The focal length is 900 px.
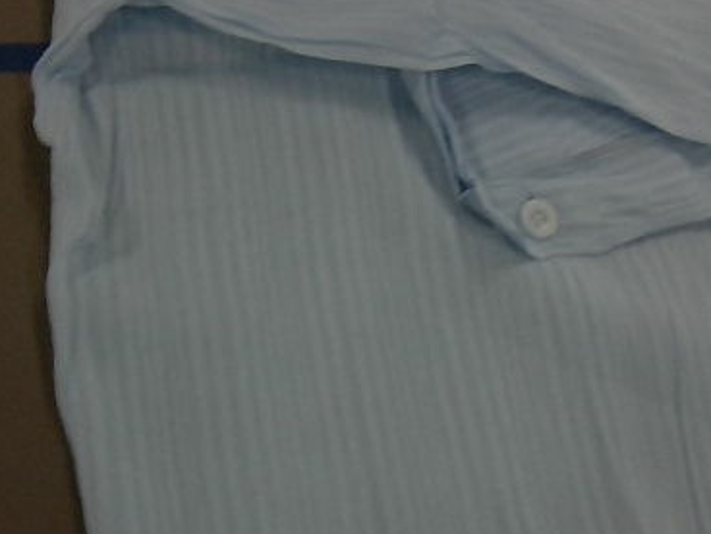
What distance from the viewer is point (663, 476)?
0.25 meters

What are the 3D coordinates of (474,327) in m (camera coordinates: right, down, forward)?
(0.034, 0.018, 0.258)

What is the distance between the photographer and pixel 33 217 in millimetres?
244

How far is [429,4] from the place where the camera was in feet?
0.99

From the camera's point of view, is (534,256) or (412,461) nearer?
(412,461)

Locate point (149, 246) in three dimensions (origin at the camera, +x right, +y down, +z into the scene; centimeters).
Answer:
(-5.7, -0.6, 24.8)

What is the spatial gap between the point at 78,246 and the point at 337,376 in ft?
0.26

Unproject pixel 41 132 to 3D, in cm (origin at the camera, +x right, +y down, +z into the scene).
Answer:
(-8.8, -3.8, 25.4)

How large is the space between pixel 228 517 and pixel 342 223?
91 mm

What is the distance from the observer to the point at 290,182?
265 millimetres

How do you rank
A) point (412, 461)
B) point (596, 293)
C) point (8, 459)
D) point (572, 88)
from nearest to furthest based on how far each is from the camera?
point (8, 459) → point (412, 461) → point (596, 293) → point (572, 88)

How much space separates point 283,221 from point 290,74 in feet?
0.16

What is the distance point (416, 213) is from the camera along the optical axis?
10.60 inches

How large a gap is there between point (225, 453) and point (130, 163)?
3.45 inches

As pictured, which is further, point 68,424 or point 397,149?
point 397,149

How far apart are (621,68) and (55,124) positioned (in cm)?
18.2

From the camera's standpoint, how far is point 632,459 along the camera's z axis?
250 mm

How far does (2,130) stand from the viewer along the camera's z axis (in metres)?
0.25

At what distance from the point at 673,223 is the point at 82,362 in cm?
18.3

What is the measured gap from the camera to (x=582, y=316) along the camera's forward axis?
26.4 centimetres

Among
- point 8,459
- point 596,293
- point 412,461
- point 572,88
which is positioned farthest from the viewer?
point 572,88

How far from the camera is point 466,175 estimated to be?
10.91 inches

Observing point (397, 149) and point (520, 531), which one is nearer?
point (520, 531)
